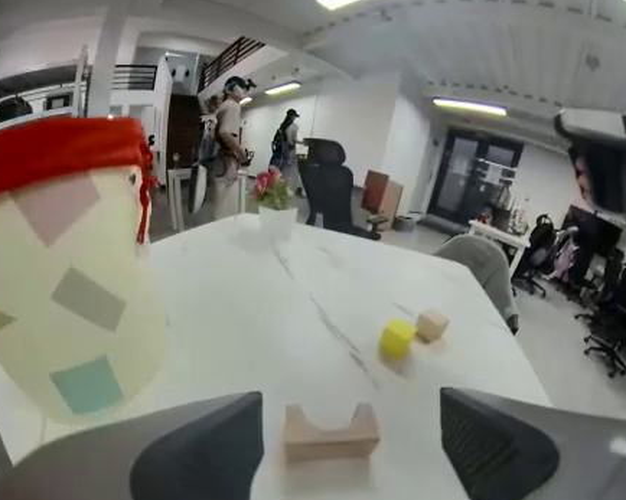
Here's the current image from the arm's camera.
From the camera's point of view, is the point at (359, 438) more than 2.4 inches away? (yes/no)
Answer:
yes
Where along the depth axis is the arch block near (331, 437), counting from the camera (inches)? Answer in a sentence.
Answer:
The camera sees the arch block near (331, 437) at a depth of 4.1 inches.
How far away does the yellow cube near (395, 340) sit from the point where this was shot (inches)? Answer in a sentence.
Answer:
The camera is separated from the yellow cube near (395, 340) by 8.0 inches.
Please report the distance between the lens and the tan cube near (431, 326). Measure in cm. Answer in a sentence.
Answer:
The tan cube near (431, 326) has a depth from the camera of 22.7 centimeters.
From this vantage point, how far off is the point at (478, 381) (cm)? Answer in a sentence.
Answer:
The distance from the camera to the point at (478, 381) is 16.8 centimeters.
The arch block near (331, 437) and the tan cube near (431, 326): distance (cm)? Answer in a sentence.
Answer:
The arch block near (331, 437) and the tan cube near (431, 326) sit about 18.7 centimeters from each other.
